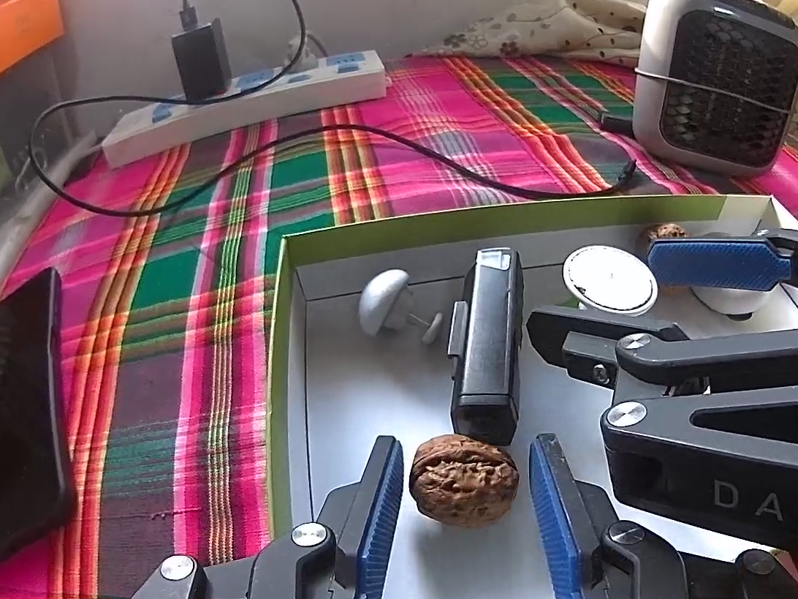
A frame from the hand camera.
Prompt: Check whether the width of the walnut is under 4cm.
Response: yes

Prompt: What depth does the camera see the walnut at?
Response: From the viewpoint of this photo, the walnut is 10.9cm away.

Prompt: Estimate the distance that separates the flashlight seen at x=488, y=340 and the walnut seen at x=465, y=481.
Response: The distance from the flashlight to the walnut is 4.5cm.

Prompt: From where this photo was taken, how far away is the flashlight?
Response: The flashlight appears at a camera distance of 13.6cm.

